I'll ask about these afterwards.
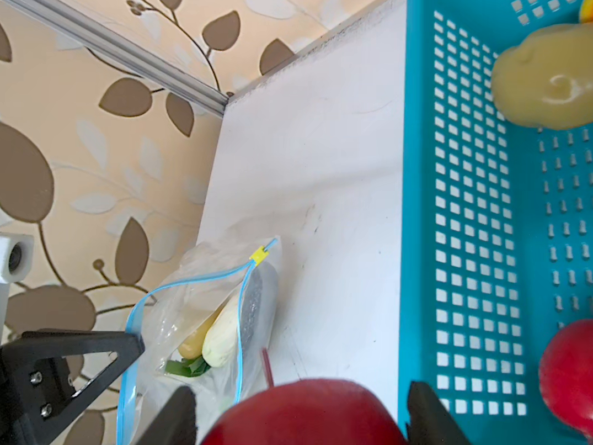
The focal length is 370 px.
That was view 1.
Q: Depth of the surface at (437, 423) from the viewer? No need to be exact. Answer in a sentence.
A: The camera sees the surface at (437, 423) at a depth of 0.08 meters.
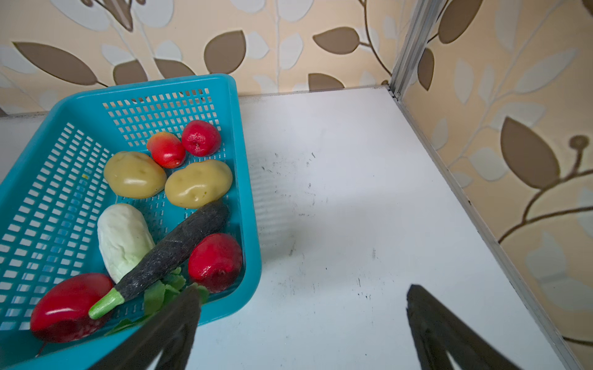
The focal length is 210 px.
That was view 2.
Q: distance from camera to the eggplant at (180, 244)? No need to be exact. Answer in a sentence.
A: The range from the camera to the eggplant at (180, 244) is 0.24 meters.
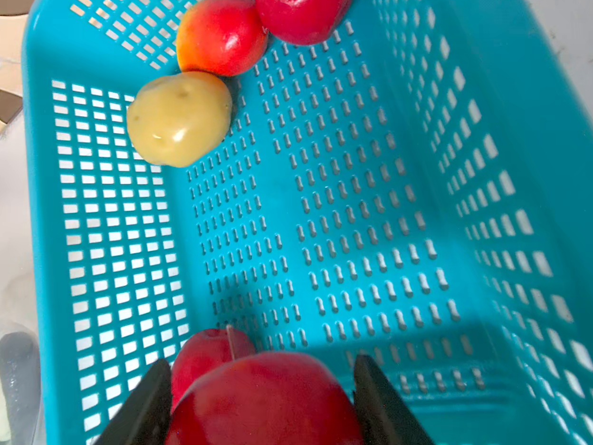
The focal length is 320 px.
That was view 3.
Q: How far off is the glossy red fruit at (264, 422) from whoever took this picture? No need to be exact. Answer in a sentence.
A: The depth of the glossy red fruit at (264, 422) is 0.08 meters.
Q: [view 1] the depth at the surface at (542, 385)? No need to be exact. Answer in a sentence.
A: In camera coordinates, the surface at (542, 385) has a depth of 0.21 meters.
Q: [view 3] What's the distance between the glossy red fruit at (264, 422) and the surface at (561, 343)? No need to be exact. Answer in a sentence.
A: Measured point to point, the glossy red fruit at (264, 422) and the surface at (561, 343) are 0.09 meters apart.
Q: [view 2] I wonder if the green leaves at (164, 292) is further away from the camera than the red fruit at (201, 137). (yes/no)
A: No
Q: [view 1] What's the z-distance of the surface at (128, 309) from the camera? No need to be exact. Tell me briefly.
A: The camera depth at the surface at (128, 309) is 0.67 meters.
